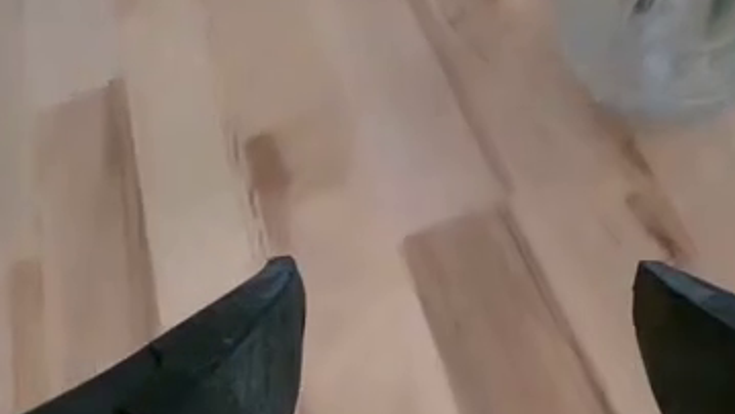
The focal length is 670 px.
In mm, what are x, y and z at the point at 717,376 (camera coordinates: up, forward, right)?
(-21, 79, 43)

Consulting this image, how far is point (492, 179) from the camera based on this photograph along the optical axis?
22.9 cm

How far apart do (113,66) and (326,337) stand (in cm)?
16.2

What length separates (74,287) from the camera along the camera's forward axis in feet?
0.844

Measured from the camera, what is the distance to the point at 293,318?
97mm

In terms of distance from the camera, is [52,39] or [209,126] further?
[52,39]

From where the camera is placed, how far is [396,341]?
8.51 inches

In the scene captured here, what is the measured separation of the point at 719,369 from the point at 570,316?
0.128 m

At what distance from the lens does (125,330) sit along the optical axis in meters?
0.244

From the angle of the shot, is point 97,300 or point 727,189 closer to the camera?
point 727,189

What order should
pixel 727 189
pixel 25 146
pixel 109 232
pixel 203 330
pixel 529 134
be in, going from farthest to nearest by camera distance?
pixel 25 146 → pixel 109 232 → pixel 529 134 → pixel 727 189 → pixel 203 330

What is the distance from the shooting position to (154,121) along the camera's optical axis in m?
0.279

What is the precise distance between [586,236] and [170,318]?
14.6 cm

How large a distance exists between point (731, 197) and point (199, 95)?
205 millimetres

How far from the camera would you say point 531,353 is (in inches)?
8.01

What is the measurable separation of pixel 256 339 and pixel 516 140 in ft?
0.556

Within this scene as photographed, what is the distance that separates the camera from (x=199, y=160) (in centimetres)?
26.5

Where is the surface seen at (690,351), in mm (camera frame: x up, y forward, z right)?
(-19, 85, 43)

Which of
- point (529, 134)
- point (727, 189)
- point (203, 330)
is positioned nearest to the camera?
point (203, 330)

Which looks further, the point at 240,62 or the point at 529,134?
the point at 240,62

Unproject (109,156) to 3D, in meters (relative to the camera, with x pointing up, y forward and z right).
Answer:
(0.021, 0.278, -0.105)

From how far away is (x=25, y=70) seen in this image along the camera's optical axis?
312mm

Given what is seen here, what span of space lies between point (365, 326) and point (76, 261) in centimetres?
11.9
